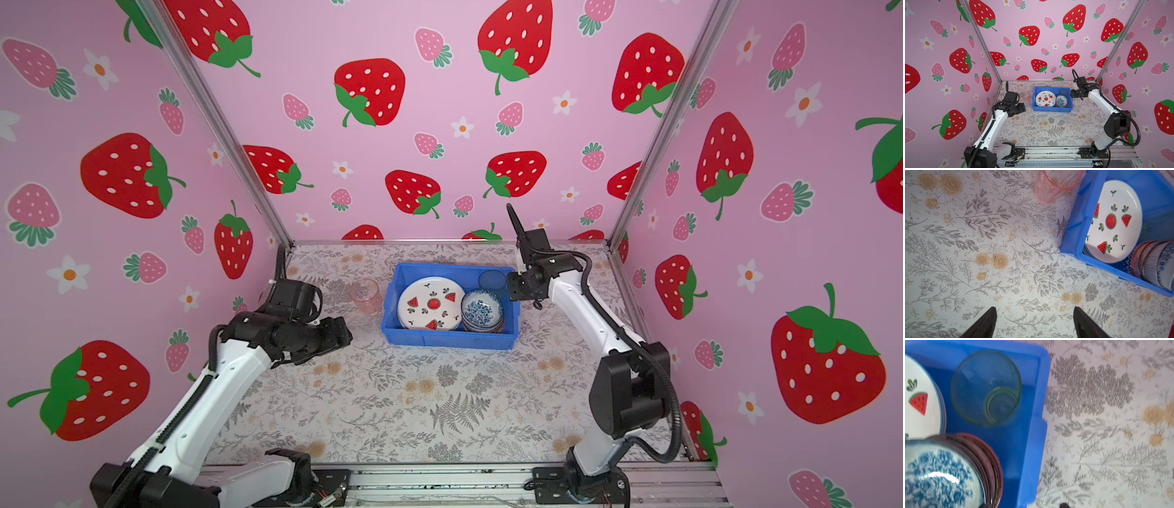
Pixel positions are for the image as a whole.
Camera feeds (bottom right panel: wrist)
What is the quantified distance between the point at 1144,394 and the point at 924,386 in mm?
361

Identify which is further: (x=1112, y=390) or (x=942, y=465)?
(x=1112, y=390)

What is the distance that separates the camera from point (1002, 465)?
25.2cm

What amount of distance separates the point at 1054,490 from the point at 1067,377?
0.606 ft

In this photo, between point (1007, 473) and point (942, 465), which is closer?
point (942, 465)

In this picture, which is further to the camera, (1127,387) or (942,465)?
(1127,387)

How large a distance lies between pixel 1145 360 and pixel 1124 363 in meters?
0.035

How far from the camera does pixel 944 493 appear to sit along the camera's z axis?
6.87 inches

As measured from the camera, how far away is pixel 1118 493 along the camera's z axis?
26.6 centimetres

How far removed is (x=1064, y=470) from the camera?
0.264m

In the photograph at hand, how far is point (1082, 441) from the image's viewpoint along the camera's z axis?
0.269 meters

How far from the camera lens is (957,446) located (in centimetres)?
14.3

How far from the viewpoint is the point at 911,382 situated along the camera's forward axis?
0.724 feet

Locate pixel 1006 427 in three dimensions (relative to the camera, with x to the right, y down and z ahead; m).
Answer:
(-0.058, 0.005, 0.258)

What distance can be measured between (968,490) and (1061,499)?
0.511 ft

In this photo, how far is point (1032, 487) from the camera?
16.2cm

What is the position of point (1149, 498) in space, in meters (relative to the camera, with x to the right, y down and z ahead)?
(0.178, 0.115, 0.267)
